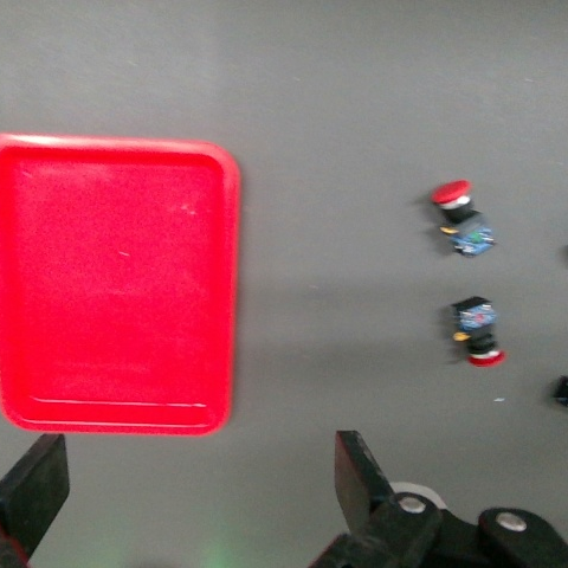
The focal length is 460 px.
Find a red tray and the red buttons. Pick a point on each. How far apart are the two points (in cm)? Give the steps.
Red tray: at (110, 285), depth ≈ 51.7 cm
Red buttons: at (459, 218), depth ≈ 48.5 cm
Gap in the image plane ≈ 38.6 cm
Depth gap = 51.7 − 48.5 = 3.2 cm
Total distance = √(gap in the image plane² + depth gap²) = √(38.6² + 3.2²) = 38.7 cm
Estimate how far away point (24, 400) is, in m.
0.542
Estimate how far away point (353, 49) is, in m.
0.460
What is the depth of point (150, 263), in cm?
51.2
